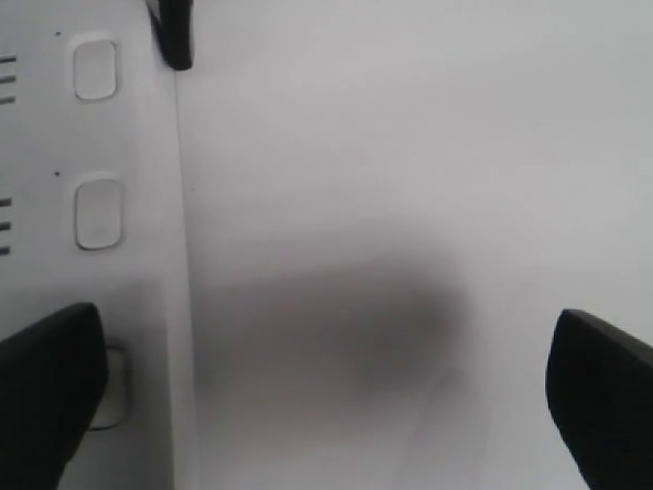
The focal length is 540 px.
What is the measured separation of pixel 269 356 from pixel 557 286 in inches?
3.41

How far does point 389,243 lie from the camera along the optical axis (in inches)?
6.48

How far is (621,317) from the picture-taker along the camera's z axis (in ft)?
0.52

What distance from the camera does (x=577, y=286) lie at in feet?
0.53

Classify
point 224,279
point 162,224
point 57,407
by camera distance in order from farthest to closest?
1. point 224,279
2. point 162,224
3. point 57,407

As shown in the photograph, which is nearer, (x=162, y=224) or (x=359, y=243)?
(x=162, y=224)

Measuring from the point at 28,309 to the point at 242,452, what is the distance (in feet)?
0.22

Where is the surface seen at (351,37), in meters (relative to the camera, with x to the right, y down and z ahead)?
(0.008, -0.069, 0.179)

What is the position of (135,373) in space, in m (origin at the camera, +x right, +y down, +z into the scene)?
(-0.044, 0.030, 0.128)

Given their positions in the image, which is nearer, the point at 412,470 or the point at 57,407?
the point at 57,407

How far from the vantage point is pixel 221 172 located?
0.17m

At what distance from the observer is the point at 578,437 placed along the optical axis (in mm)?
112

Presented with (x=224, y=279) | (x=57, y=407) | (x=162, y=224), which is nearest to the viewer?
(x=57, y=407)

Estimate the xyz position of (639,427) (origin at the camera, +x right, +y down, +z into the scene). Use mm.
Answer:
(52, 30, 93)

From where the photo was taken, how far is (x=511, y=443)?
15.2 cm

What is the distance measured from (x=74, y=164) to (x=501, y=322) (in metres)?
0.12

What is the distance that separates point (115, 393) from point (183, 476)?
0.03 meters

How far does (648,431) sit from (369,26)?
142mm

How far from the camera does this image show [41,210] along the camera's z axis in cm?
13.6

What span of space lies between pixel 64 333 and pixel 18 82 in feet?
0.26

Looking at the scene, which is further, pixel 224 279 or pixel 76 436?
pixel 224 279

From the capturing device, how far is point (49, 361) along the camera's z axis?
0.10 meters

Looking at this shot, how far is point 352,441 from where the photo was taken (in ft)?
0.50
